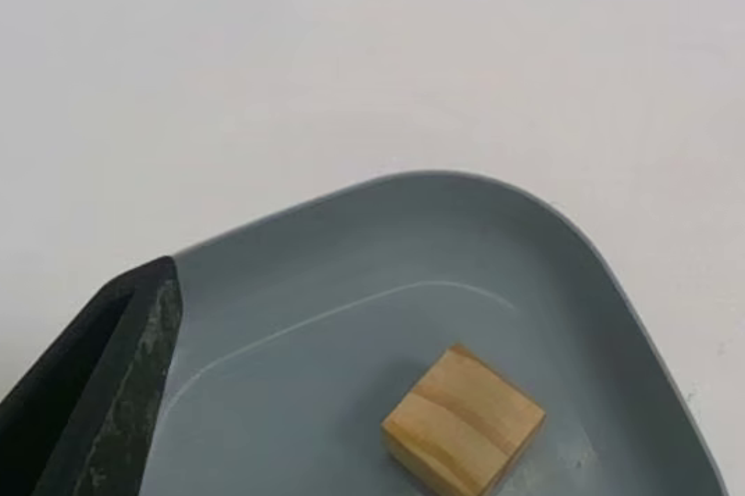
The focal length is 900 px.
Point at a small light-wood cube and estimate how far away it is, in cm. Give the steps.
Location: (460, 428)
Edge pixels: (418, 479), (502, 379)
Size in the image = √((502 - 418)² + (479 - 379)²) = 131 px
Actual size ≈ 2.9 cm
Distance from the camera = focal length · actual size / size in the image = 900 · 2.9 / 131 = 19.9 cm
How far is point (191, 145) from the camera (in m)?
0.26
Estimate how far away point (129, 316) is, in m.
0.11
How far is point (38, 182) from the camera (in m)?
0.25
